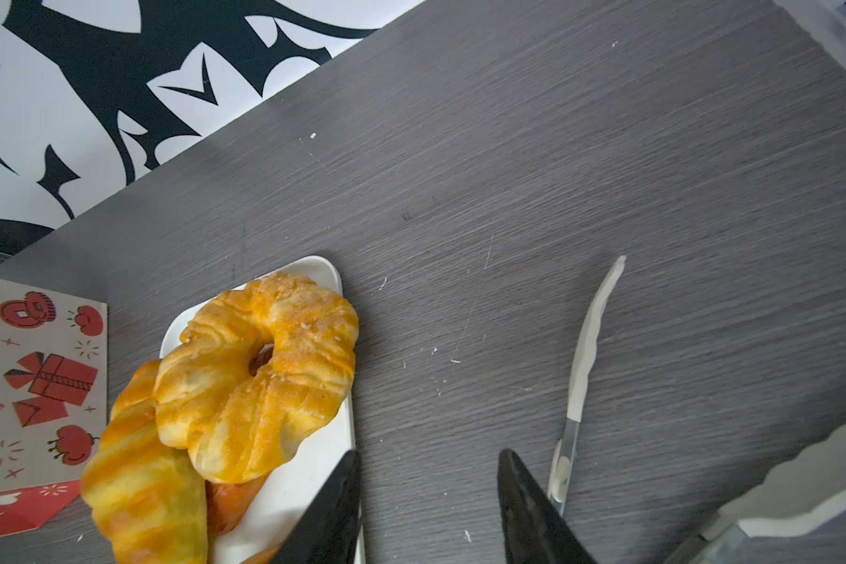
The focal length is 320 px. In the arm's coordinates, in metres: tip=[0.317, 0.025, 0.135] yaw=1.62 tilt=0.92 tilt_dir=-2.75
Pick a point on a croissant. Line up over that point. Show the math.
Croissant: at (239, 418)
Where the gripper would land: (507, 441)
Offset right in the image ≈ -0.133 m
Offset up in the image ≈ 0.015 m
Image right, in the arm's axes = (cos(yaw), sin(yaw)) = (cos(1.62), sin(1.62)) = (-0.049, 0.999)
Image up, in the arm's axes = (-sin(yaw), cos(yaw)) = (-0.999, -0.049)
Move = offset right × image right + offset up × image up = -0.133 × (-0.049, 0.999) + 0.015 × (-0.999, -0.049) = (-0.008, -0.134) m
New position = tip + move = (0.317, 0.025) + (-0.008, -0.134) = (0.309, -0.109) m
Distance to move = √((-0.008)² + (-0.134)²) = 0.134 m
Lined up before the move (within 0.02 m)? 0.134 ≥ 0.02, so no
